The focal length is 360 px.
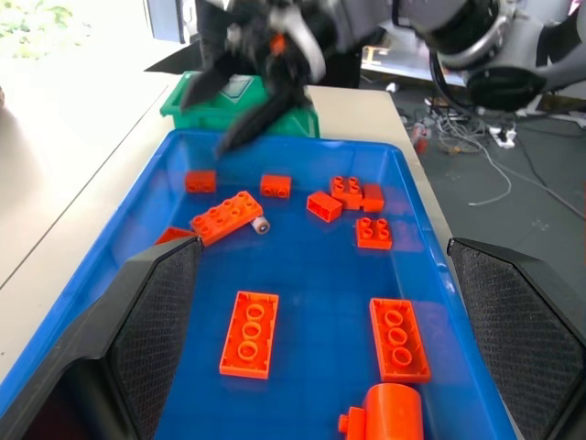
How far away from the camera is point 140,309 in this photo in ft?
0.213

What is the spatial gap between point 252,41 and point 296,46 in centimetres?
4.5

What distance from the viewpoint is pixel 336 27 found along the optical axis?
0.258 m

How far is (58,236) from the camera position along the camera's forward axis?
318 millimetres

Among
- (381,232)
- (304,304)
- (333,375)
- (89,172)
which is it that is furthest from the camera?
(89,172)

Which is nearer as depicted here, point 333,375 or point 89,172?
point 333,375

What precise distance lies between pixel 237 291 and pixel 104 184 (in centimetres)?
20.9

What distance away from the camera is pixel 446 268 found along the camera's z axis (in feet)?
0.759

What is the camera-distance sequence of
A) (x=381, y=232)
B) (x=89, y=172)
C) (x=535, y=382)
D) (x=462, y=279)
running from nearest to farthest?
(x=535, y=382)
(x=462, y=279)
(x=381, y=232)
(x=89, y=172)

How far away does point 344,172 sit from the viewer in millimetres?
373

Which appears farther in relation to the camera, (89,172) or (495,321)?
(89,172)

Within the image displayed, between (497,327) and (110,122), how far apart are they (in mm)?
539

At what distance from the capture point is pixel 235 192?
0.370m

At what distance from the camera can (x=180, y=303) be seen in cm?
8.5

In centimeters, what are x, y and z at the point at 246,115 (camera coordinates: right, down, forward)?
(-3.3, -8.0, 26.9)

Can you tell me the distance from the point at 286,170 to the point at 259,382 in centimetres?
21.5

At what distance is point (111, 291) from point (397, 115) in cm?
58.5

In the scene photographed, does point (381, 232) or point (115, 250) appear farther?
point (381, 232)

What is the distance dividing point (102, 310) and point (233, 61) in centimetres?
30.7

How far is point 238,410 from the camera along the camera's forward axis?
8.20 inches

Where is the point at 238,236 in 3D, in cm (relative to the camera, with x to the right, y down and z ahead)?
(-4.6, 1.2, 31.9)

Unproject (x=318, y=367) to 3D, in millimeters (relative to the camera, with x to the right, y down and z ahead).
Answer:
(17, 93, 231)

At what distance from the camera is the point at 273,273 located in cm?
28.9
